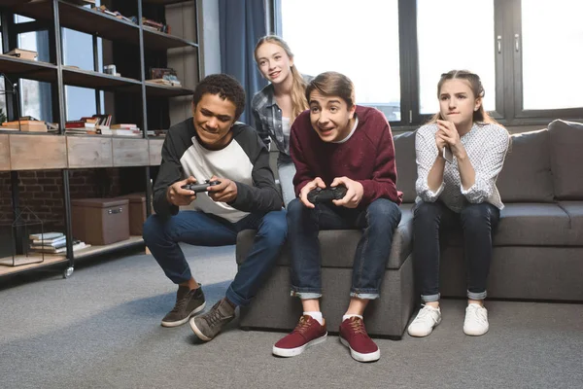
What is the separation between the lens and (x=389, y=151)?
5.98 feet

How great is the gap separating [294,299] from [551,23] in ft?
9.09

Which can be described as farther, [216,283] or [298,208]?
[216,283]

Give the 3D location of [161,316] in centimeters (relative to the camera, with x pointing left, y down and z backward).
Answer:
(49, 46, -212)

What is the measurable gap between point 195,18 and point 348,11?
3.65 ft

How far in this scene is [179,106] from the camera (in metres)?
4.34

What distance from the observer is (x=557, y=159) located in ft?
8.35

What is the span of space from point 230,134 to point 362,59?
2336 millimetres

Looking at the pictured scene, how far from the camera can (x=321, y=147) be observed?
1.87 m

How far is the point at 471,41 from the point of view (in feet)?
12.4

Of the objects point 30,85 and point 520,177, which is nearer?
point 520,177

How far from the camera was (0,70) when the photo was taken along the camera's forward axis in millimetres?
2992

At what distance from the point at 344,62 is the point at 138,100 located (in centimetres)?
155

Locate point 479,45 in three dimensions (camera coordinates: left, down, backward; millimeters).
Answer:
(-1248, -990, -3748)

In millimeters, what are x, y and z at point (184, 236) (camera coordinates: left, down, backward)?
(377, 148, -1980)

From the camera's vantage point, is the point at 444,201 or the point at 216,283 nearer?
the point at 444,201

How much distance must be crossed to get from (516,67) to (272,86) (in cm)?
188

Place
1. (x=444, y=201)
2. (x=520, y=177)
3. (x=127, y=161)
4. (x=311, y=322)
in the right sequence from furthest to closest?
(x=127, y=161) → (x=520, y=177) → (x=444, y=201) → (x=311, y=322)

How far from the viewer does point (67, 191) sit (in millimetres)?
2912

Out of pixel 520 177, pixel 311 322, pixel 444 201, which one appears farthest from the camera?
pixel 520 177

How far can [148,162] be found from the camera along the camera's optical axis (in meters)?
3.55

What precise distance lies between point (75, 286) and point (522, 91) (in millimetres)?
2871

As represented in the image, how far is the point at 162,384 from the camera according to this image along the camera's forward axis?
147cm
